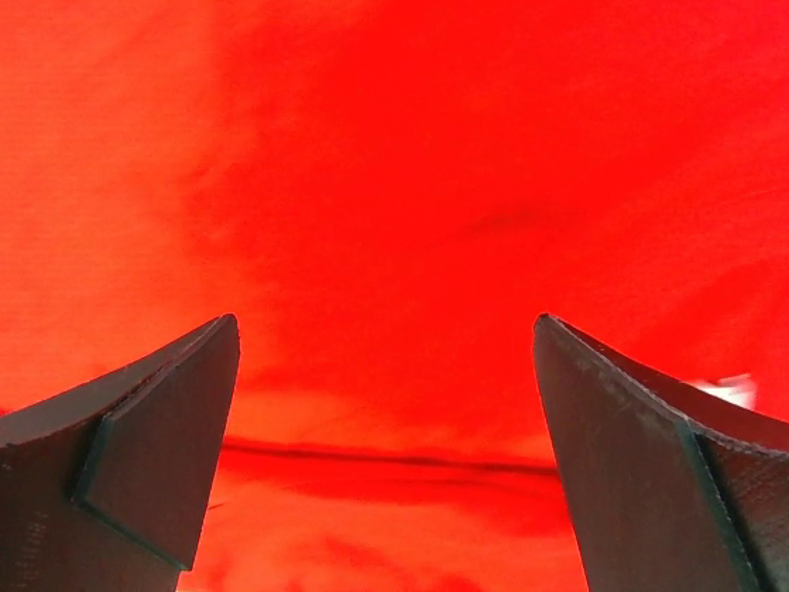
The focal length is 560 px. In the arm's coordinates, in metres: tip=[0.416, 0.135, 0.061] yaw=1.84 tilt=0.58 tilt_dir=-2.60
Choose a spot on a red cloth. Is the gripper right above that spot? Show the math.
Red cloth: pixel (386, 139)
Spot straight below the gripper: (408, 274)
Gap right in the picture ≈ -0.007 m
Gap up in the picture ≈ 0.046 m
Picture right, in the arm's axes = (cos(yaw), sin(yaw)) = (cos(1.84), sin(1.84)) = (-0.266, 0.964)
Picture up, in the arm's axes = (-sin(yaw), cos(yaw)) = (-0.964, -0.266)
Move = gap right * picture right + gap up * picture up = -0.007 * (-0.266, 0.964) + 0.046 * (-0.964, -0.266) = (-0.042, -0.019) m
Goal = tip + move = (0.416, 0.135) + (-0.042, -0.019) = (0.374, 0.116) m
Length of the move = sqrt((-0.042)^2 + (-0.019)^2) = 0.046 m
Lined up (within 0.02 m)? 0.046 >= 0.02, so no
